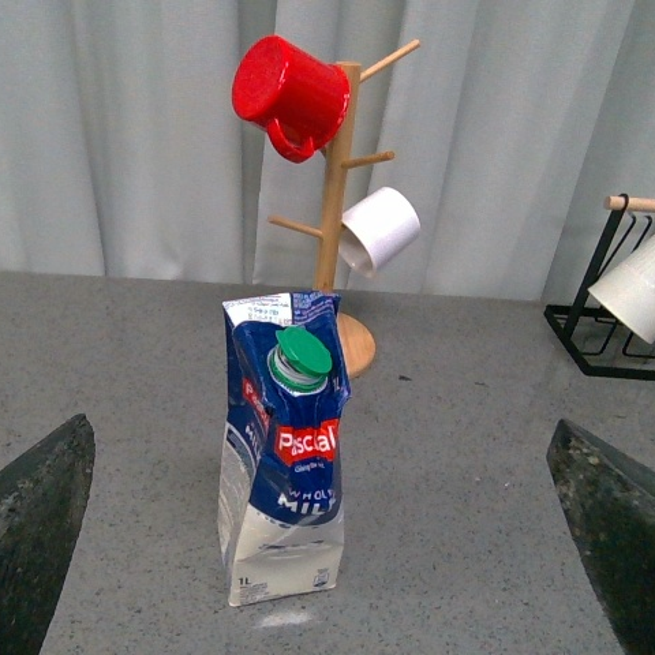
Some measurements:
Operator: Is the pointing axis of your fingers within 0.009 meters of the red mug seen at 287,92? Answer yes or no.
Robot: No
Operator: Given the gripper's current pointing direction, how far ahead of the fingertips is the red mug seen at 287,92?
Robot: Around 0.358 meters to go.
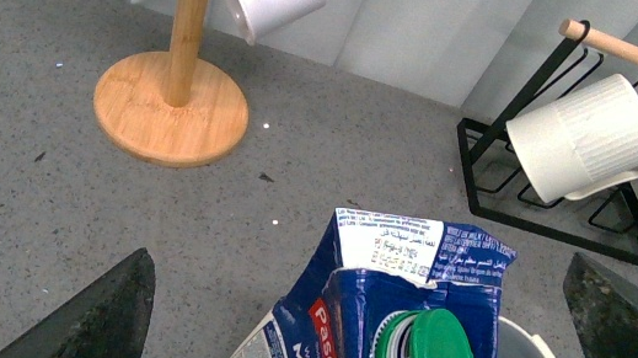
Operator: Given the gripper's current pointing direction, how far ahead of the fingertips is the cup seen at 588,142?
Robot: Around 0.278 meters to go.
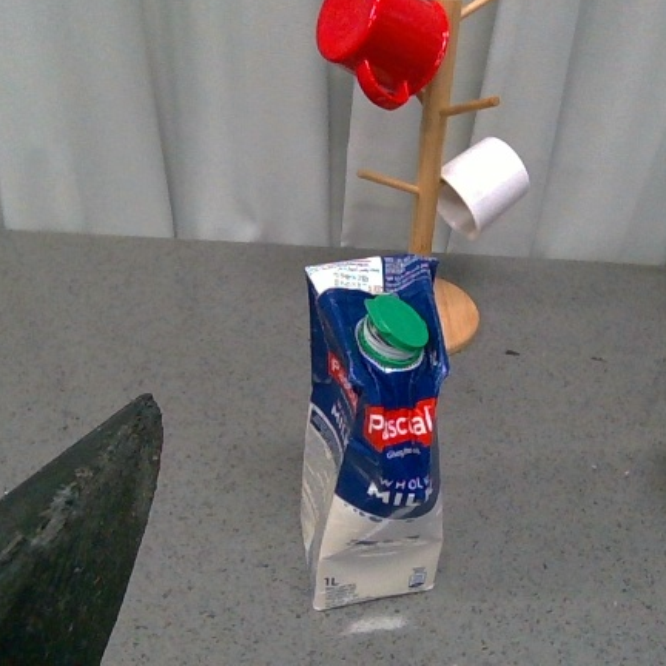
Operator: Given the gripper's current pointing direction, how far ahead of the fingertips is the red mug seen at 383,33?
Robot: Around 0.361 meters to go.
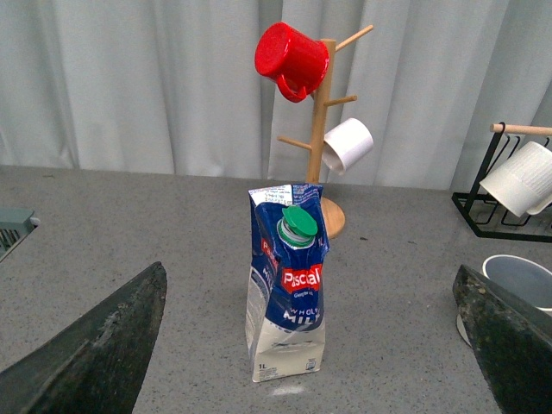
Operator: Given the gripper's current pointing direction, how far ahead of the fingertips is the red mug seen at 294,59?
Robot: Around 0.362 meters to go.
